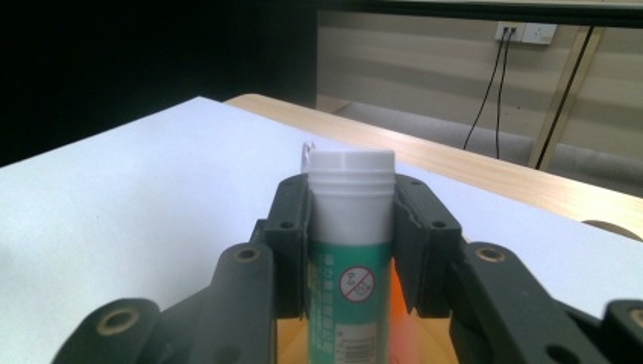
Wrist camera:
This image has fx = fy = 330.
camera depth of the white ribbed cap @ (352,193)	91 mm
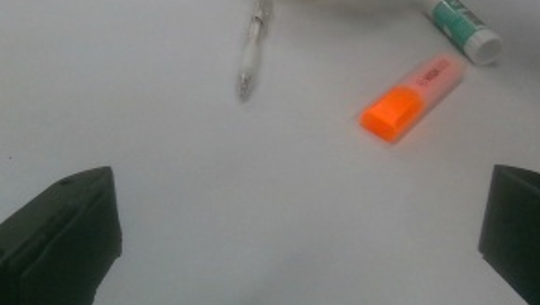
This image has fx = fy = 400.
camera depth of the pen @ (252,39)	301 mm
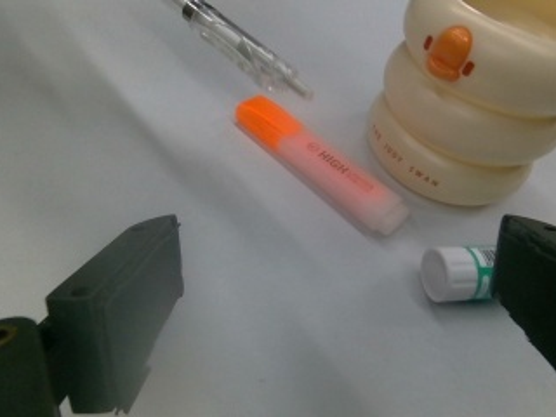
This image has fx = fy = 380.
camera depth of the white tabletop @ (65,131)	219 mm
